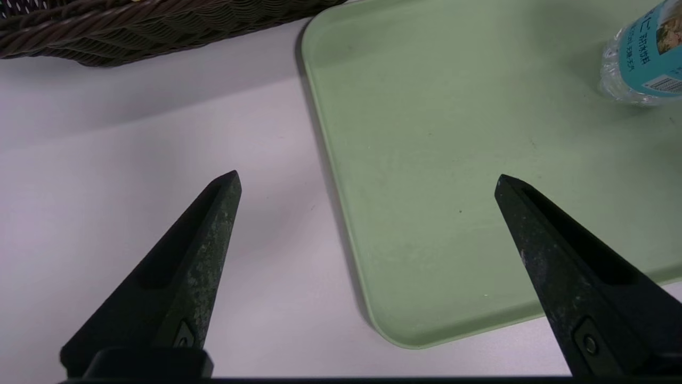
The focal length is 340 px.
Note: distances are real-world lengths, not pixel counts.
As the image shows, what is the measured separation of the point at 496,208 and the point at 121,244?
29.3 centimetres

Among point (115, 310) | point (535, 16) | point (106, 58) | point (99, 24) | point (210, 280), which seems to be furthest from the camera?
point (535, 16)

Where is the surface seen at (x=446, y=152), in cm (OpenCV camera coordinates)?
(8.3, -3.2, 26.9)

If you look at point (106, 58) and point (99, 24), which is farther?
point (106, 58)

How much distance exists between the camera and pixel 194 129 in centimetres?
27.6

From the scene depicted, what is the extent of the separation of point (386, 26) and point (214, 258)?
0.828 feet

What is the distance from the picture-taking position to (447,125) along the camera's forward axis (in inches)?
10.67

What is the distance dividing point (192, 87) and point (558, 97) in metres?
0.296

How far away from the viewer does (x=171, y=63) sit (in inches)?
11.14

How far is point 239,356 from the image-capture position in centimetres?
25.6

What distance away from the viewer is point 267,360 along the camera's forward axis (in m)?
0.255

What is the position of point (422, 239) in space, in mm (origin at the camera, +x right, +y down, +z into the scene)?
(63, 34, 262)

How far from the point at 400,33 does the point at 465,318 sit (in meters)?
0.230

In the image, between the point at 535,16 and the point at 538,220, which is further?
the point at 535,16

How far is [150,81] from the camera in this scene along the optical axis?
0.924ft

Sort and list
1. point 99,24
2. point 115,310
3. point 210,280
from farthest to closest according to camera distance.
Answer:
point 99,24 > point 210,280 > point 115,310

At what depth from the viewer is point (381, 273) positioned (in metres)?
0.259

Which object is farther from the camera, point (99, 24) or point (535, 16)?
point (535, 16)

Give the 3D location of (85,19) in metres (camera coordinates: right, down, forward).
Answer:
(-0.135, -0.092, 0.179)

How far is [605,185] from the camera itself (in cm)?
26.4

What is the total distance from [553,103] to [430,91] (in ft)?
0.323

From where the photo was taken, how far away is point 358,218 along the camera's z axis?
0.264 metres

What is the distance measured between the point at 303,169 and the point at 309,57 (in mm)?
91
